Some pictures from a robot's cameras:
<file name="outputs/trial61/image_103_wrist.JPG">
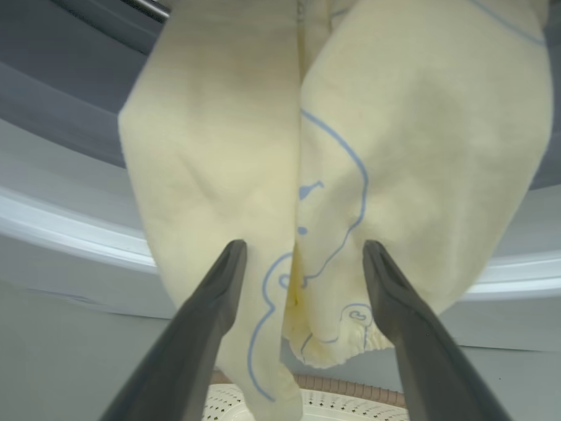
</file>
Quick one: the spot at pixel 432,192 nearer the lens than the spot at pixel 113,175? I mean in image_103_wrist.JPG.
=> Yes.
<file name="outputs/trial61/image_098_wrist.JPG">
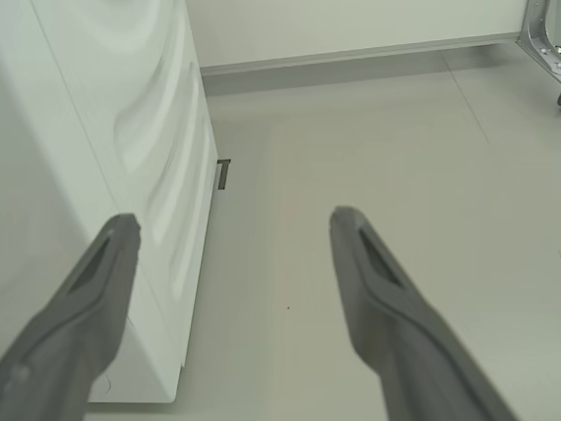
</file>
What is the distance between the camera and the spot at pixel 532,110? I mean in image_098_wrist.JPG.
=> It's 769 millimetres away.
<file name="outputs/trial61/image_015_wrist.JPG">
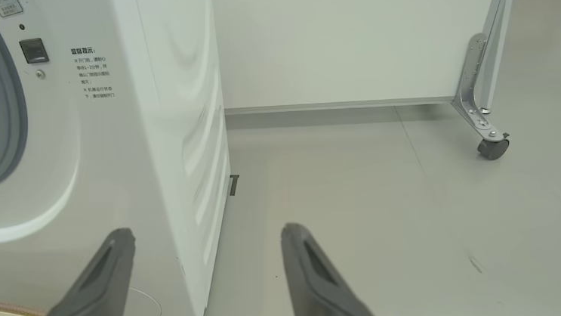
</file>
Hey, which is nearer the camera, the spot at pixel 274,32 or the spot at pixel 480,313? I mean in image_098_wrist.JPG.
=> The spot at pixel 480,313 is closest.
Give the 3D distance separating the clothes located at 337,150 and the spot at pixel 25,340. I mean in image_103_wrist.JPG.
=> Estimated: 488 millimetres.
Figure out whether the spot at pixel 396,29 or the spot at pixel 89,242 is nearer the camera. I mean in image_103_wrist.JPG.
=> Closer: the spot at pixel 396,29
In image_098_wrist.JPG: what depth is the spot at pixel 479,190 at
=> Close to 676 millimetres.
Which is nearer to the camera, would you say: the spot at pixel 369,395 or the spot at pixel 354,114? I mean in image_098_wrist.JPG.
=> The spot at pixel 369,395 is nearer the lens.
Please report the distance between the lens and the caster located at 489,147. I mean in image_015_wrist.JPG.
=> Roughly 856 millimetres from the viewpoint.
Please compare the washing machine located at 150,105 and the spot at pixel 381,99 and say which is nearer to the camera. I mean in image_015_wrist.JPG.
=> The washing machine located at 150,105, it seems.
